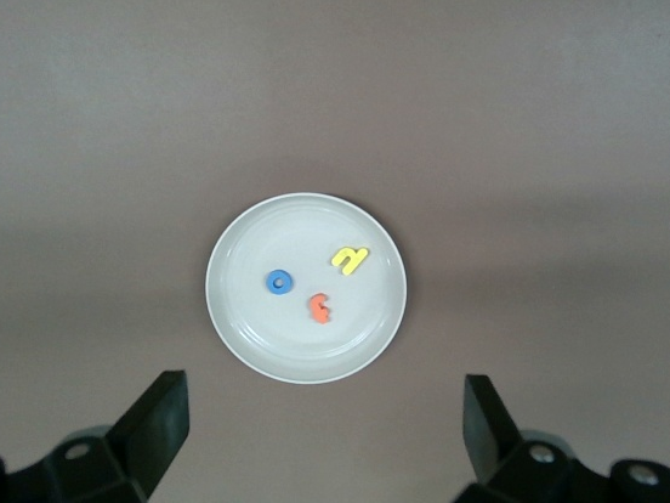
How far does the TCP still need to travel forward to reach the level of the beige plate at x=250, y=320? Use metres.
0.318
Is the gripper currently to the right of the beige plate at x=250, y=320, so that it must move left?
Yes.
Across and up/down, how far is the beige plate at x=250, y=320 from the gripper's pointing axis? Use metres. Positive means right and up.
(-0.101, -0.089)
